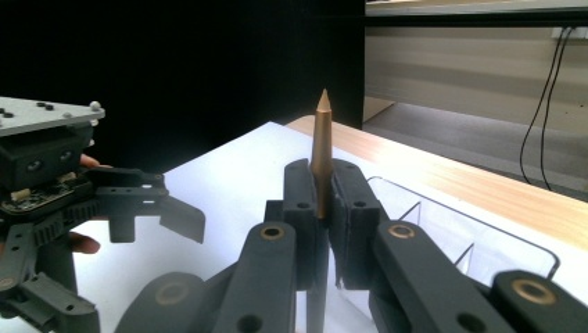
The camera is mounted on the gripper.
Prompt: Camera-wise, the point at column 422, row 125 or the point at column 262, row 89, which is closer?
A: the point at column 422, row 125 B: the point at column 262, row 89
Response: B

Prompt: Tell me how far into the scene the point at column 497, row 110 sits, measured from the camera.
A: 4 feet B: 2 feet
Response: A

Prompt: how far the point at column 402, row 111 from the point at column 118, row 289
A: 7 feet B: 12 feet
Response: A

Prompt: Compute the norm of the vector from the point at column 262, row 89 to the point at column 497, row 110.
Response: 3 feet.

